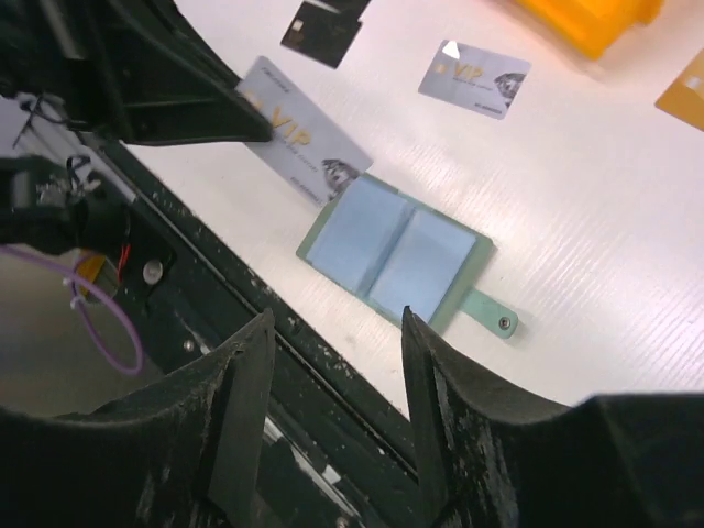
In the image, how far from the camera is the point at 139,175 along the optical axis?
0.539m

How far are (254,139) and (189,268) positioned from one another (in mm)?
278

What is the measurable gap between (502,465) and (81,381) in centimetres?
61.4

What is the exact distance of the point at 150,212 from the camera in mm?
523

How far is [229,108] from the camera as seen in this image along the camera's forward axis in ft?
0.796

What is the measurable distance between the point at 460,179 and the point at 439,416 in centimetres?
32.0

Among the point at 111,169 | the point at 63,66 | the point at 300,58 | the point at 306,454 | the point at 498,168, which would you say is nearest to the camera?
the point at 63,66

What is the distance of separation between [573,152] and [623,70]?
7.2 cm

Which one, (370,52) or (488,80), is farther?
(370,52)

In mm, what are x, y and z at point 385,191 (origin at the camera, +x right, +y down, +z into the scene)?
(28, -68, 395)

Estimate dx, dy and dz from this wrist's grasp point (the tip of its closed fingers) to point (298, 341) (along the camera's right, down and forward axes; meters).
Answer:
(-0.049, 0.053, 0.272)

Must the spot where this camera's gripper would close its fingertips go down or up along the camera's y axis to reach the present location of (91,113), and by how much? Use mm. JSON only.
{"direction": "up", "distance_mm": 104}

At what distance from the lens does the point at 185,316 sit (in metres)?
0.480

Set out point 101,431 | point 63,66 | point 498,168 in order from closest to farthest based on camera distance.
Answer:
point 101,431, point 63,66, point 498,168

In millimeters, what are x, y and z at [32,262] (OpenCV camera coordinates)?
(-449, -6, 593)

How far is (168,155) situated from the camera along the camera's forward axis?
0.522m

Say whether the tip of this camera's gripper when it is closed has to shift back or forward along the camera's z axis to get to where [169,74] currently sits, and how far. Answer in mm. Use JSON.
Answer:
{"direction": "forward", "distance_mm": 82}

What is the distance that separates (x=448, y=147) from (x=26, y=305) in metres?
0.606

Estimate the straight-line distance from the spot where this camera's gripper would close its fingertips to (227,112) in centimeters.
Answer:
15.8

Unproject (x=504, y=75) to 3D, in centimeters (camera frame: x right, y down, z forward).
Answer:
(12.9, -16.5, 36.9)

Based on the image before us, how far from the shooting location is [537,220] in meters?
0.345

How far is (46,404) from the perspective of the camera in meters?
0.556

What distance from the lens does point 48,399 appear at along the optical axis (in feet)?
1.821

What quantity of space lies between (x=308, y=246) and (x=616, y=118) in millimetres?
280

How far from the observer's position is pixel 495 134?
0.367 metres

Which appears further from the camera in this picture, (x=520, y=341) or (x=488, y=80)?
(x=488, y=80)

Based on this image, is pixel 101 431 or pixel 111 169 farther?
pixel 111 169
